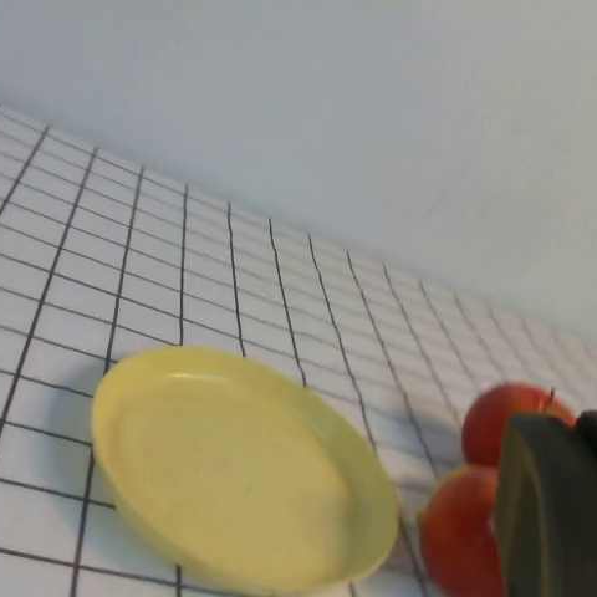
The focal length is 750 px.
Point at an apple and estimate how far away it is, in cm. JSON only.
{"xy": [510, 398], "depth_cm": 50.5}
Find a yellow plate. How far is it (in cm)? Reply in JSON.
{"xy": [234, 469], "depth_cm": 43.4}
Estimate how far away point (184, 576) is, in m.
0.356
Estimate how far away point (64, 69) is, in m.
0.709
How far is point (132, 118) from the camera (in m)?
0.736
